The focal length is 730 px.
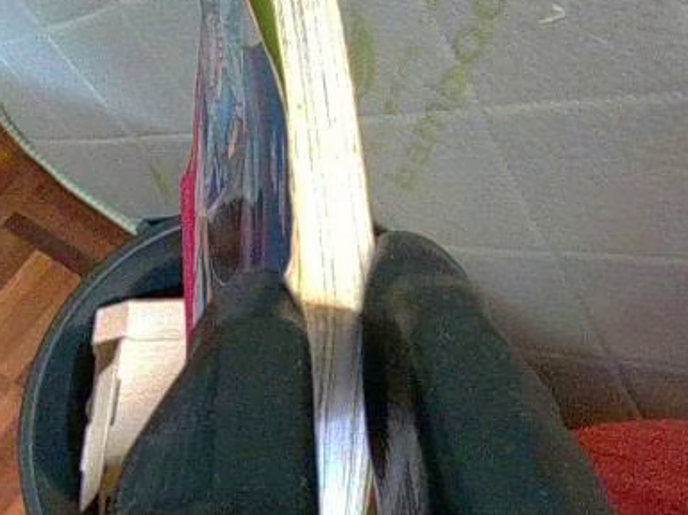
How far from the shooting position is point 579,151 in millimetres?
307

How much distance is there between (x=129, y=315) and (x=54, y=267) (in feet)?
1.07

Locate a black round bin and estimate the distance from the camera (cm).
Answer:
(52, 403), 42.1 cm

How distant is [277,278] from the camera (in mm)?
86

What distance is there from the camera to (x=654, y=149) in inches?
11.25

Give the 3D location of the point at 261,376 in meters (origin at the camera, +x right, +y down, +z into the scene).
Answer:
(-0.008, 0.011, 0.066)

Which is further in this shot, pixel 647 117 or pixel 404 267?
pixel 647 117

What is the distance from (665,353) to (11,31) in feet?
1.54

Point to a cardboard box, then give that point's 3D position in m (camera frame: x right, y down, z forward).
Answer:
(124, 367), at (-0.147, 0.073, 0.474)

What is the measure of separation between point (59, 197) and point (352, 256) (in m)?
0.75

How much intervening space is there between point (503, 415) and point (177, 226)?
0.40 metres

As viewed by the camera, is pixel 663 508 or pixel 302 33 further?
pixel 663 508

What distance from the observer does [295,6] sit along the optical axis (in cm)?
11.2

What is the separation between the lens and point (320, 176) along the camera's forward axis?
97mm

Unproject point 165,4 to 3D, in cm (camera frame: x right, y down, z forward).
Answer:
(-9.4, -13.3, 37.4)

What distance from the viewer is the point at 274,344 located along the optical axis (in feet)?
0.23

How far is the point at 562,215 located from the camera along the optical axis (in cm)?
34.6

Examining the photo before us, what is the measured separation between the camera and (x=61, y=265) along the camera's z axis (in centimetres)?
74.8

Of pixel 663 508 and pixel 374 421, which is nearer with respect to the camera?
pixel 374 421
